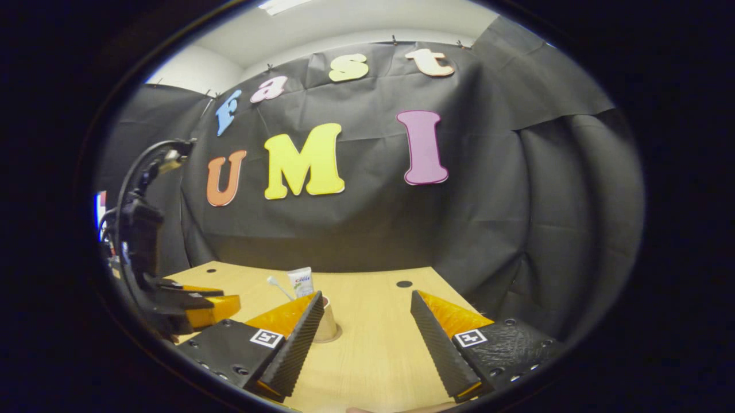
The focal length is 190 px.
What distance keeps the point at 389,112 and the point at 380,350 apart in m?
0.819

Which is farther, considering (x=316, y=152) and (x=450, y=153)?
(x=316, y=152)

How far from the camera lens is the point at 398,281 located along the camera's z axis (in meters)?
0.600

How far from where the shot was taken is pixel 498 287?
57.7 centimetres

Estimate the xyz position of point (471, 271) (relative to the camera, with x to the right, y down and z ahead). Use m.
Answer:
(0.408, 0.272, 0.613)

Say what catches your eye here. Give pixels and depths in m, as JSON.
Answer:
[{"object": "coaster", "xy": [337, 335], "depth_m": 0.309}, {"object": "tube", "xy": [301, 281], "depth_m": 0.308}]

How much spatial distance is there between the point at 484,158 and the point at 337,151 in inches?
21.55

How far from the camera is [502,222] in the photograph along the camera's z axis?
54.9cm

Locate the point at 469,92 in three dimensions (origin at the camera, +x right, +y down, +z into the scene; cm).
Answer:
(41.7, -56.2, 52.2)

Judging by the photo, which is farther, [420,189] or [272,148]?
[272,148]

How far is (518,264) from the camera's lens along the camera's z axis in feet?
1.748

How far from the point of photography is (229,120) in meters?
0.746

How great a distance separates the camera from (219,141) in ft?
2.484

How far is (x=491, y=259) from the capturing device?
0.577m

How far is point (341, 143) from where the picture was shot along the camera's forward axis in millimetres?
646

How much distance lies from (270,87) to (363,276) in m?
1.230

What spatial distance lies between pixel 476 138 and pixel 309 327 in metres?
0.741

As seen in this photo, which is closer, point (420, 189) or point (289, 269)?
point (420, 189)
